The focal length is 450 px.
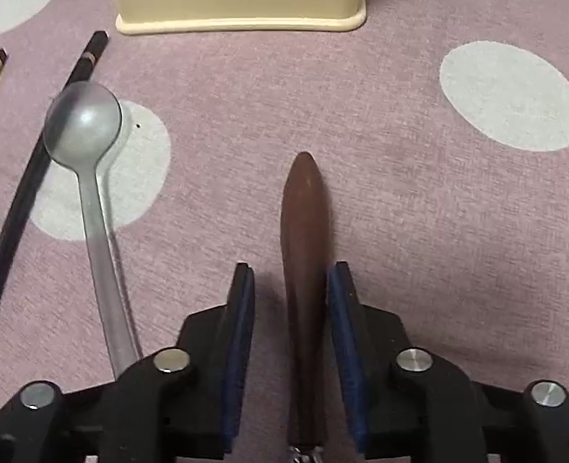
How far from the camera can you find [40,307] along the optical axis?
137 mm

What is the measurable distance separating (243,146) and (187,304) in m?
0.064

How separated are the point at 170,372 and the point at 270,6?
0.172 meters

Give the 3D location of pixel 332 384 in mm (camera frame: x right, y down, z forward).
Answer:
(13, 44, 121)

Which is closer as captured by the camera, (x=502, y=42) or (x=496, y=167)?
(x=496, y=167)

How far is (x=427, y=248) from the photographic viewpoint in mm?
139

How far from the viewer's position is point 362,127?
6.50 inches

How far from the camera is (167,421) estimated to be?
7.1cm

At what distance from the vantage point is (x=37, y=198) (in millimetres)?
159

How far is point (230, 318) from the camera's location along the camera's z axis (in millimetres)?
99

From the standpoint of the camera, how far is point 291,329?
0.408 ft

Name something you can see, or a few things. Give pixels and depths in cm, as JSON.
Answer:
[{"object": "tabletop", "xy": [507, 203], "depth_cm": 14.4}, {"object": "spoon", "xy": [303, 275], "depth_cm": 12.9}]

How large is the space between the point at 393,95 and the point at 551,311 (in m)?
0.105

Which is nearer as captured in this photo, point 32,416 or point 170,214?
point 32,416

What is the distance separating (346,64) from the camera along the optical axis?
183 millimetres

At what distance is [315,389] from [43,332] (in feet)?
0.297

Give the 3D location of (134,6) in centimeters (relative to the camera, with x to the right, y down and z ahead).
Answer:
(-7.7, -11.0, 19.4)

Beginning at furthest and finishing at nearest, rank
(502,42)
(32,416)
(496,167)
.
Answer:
(502,42), (496,167), (32,416)
